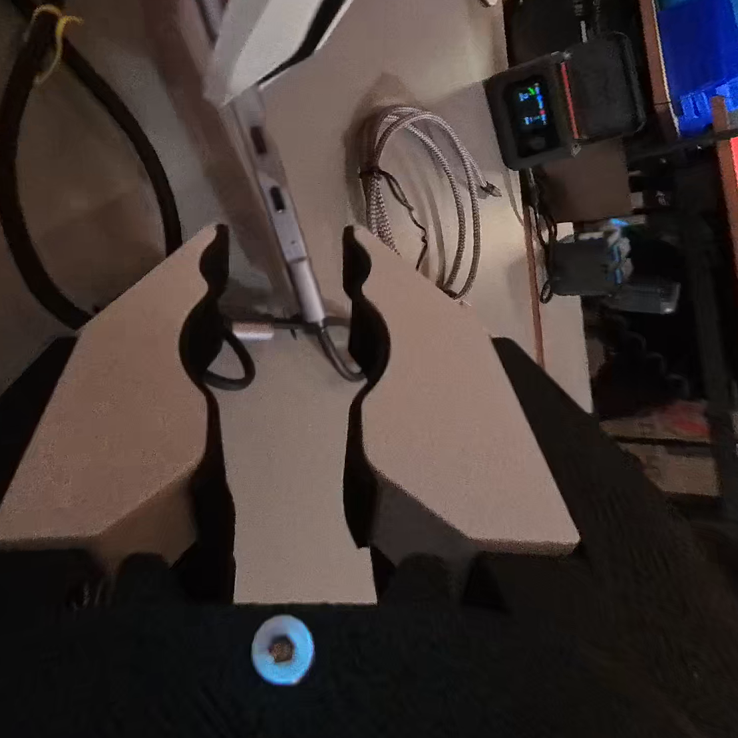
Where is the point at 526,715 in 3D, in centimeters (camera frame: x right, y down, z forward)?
(1.2, 2.8, 5.5)

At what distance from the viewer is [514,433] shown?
8.3 cm

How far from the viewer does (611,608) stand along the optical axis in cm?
6.7

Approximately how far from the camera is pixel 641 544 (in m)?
0.07

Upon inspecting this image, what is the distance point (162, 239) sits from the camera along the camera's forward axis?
0.481 feet

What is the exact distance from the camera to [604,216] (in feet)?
1.77

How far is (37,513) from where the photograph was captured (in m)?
0.07

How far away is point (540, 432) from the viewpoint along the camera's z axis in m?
0.08

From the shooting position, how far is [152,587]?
60 millimetres

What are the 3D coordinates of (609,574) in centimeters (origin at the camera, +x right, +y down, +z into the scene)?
(2.5, 2.1, 7.0)

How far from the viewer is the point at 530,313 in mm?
454
